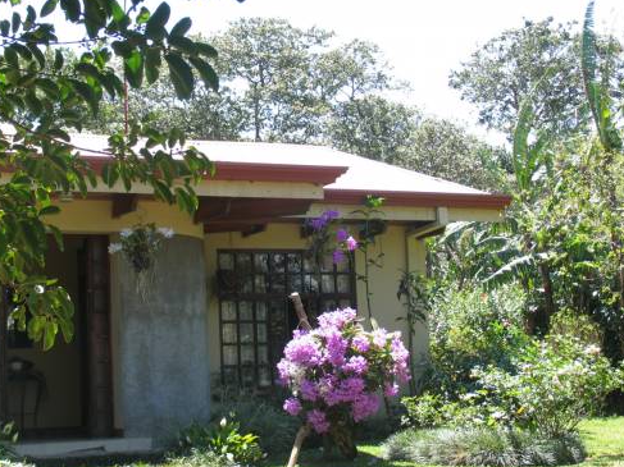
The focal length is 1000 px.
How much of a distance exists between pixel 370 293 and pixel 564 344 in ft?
9.72

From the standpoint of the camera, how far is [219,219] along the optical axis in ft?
39.9

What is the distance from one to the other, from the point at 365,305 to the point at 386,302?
0.31 meters

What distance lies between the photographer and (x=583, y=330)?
17.1 m

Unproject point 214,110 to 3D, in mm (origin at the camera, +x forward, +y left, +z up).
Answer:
(35268, 3444, 4348)

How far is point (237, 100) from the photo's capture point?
36.2 m

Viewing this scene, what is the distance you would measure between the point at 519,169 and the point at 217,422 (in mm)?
10773

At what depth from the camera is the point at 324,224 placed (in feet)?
42.2

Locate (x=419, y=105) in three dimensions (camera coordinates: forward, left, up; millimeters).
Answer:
(39225, -4206, 5009)

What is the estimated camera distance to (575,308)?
1827 cm

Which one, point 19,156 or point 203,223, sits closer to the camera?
point 19,156

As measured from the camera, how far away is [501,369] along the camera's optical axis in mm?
13002

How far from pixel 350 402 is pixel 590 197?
5166 mm

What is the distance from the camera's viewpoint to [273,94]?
3690 centimetres

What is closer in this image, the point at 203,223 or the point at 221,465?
the point at 221,465

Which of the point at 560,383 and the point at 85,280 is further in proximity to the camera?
the point at 85,280

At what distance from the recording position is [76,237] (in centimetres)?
1463

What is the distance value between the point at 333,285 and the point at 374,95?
83.3 ft

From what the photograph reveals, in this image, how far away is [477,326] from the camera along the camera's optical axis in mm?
17784

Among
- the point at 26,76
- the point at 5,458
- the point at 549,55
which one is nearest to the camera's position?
the point at 26,76

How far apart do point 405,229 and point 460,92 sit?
85.7 ft

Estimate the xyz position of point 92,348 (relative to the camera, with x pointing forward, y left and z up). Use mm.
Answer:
(12098, 2677, -1409)

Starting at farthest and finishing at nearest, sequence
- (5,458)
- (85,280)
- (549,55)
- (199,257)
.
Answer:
(549,55), (85,280), (199,257), (5,458)
